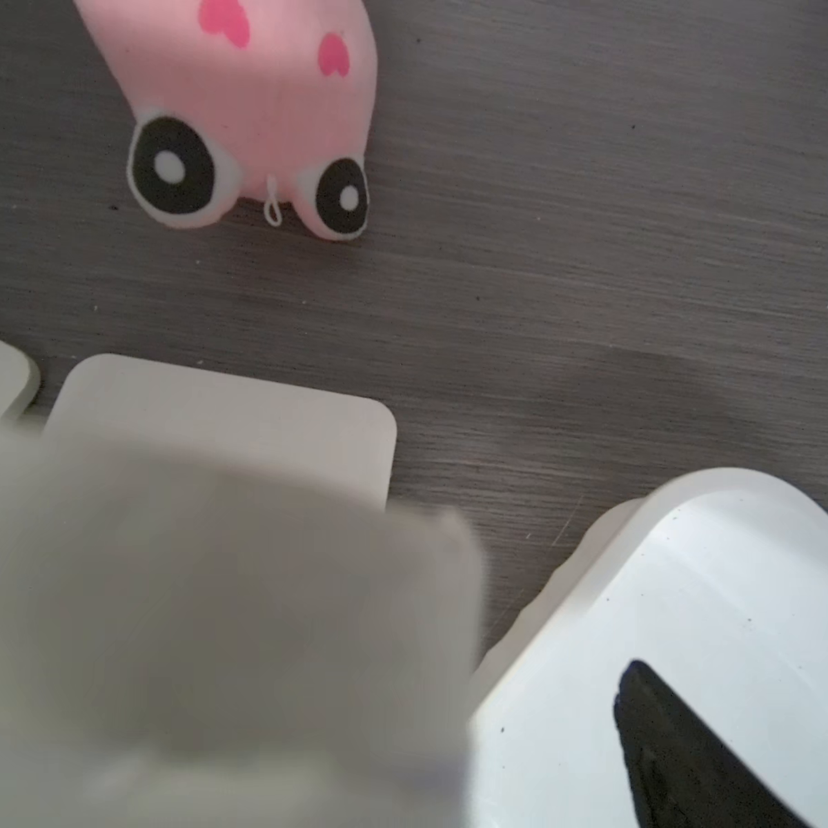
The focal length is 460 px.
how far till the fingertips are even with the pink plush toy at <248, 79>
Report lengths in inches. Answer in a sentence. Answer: In the pointing direction, the distance still to close between the jaws and the pink plush toy at <248, 79> is 5 in.
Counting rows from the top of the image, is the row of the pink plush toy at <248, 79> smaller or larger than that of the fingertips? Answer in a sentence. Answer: The row number is smaller for the pink plush toy at <248, 79>.
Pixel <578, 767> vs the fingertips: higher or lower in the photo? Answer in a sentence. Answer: Pixel <578, 767> is lower in the photo.
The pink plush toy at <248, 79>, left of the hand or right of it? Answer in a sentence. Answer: The pink plush toy at <248, 79> is positioned to the gripper's left.
